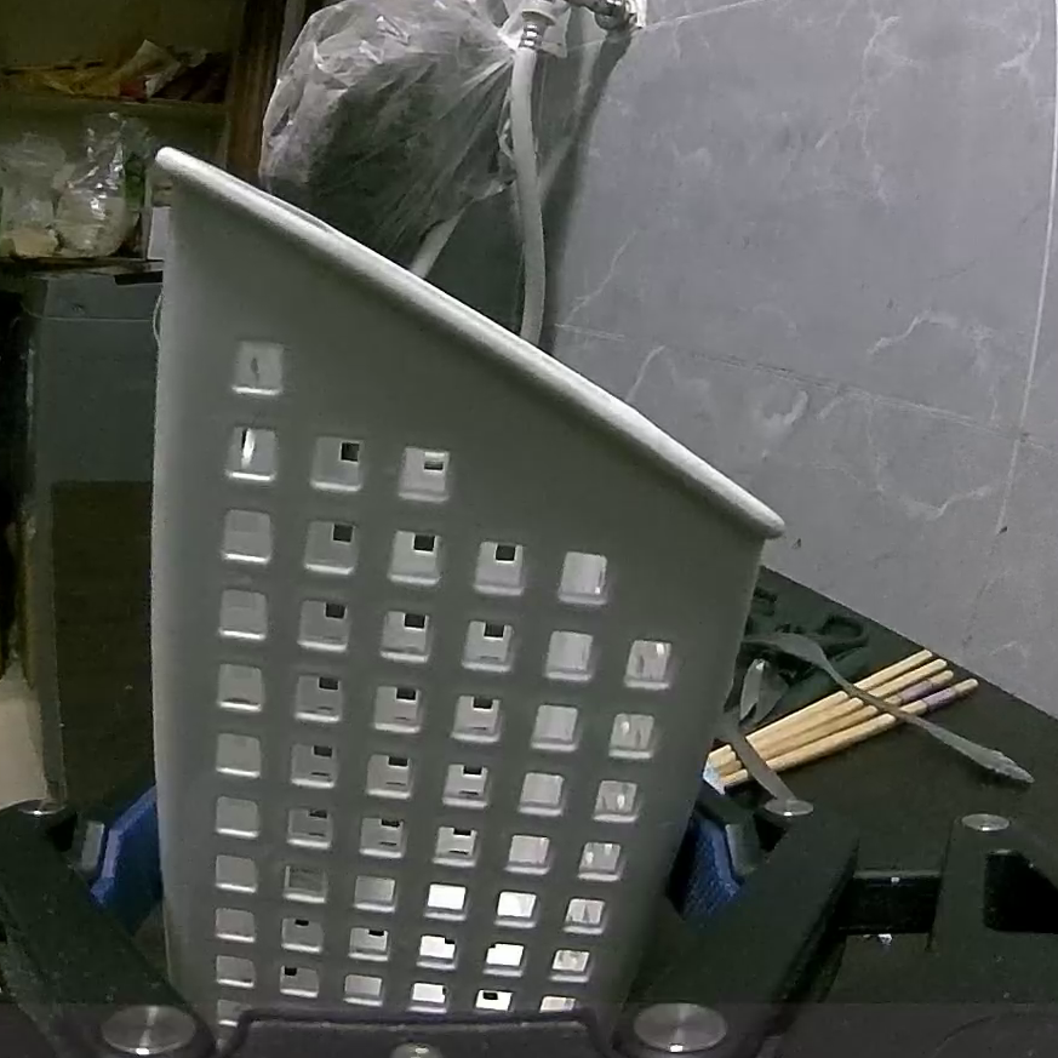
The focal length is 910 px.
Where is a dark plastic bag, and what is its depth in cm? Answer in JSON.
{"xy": [392, 124], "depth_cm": 68.4}
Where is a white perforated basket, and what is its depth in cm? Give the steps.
Pixel: (430, 686)
Endpoints: (151, 586), (750, 601)
Size in the image = sqrt((750 - 151)^2 + (601 - 586)^2) = 599 px
True size: about 6.6 cm
Distance = focal length * true size / size in the image = 910 * 6.6 / 599 = 10.0 cm
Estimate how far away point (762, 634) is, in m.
0.454
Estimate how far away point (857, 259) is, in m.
0.541
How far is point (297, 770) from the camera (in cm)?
10.3
